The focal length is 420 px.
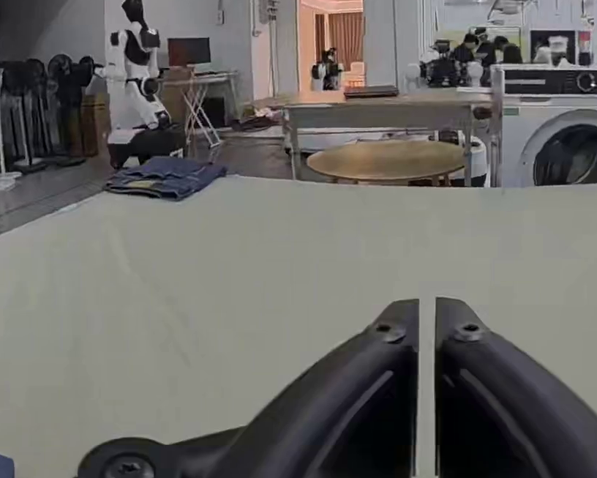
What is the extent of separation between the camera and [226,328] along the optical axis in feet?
1.696

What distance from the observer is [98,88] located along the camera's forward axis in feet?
14.959

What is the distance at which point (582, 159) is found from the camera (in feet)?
4.037

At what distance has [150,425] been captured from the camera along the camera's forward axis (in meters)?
0.373

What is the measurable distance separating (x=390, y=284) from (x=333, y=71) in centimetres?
326.2

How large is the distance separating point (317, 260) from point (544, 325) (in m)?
0.355

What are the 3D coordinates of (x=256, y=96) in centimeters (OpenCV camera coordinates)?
(-68.5, -206.4, 602.7)

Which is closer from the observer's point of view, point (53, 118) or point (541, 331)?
point (541, 331)

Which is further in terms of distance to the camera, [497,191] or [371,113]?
[371,113]

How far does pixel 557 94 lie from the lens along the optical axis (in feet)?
3.678

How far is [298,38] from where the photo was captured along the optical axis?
6.154 metres

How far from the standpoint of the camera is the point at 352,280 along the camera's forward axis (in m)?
0.603

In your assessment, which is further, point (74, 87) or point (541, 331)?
point (74, 87)

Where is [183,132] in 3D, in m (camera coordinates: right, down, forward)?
(-1.110, -0.926, 3.810)

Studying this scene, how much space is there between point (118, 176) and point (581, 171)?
1509 mm

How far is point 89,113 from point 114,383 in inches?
186.65

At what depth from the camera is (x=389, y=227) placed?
775mm

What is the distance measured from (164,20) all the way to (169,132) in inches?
97.11

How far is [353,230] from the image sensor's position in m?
0.779

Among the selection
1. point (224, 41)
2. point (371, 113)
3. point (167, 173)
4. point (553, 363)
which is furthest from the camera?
point (224, 41)

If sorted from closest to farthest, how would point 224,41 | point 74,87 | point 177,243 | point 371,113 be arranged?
point 177,243 → point 371,113 → point 74,87 → point 224,41

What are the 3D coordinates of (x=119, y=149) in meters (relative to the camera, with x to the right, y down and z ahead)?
(-1.655, -0.698, 3.612)

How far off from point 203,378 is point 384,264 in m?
0.328
